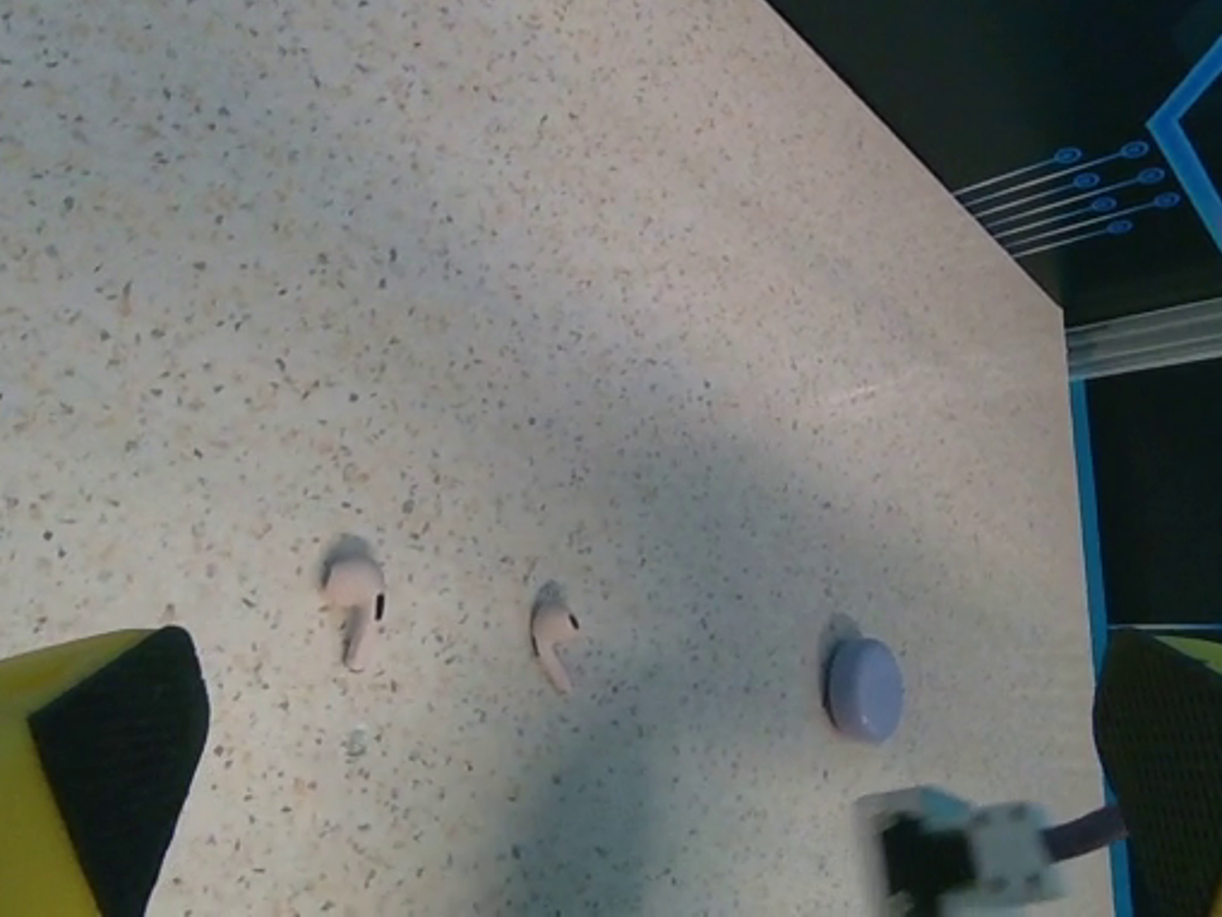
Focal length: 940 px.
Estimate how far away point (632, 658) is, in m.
0.360
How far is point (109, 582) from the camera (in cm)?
23.2
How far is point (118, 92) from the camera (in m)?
0.258
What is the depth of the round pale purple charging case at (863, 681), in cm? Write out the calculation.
True size ≈ 4.7 cm
Endpoints: (863, 637), (863, 740)
Apparent size = 740 − 637 = 103 px
Distance from the camera = focal length × true size / apparent size = 940 × 4.7 / 103 = 42.9 cm
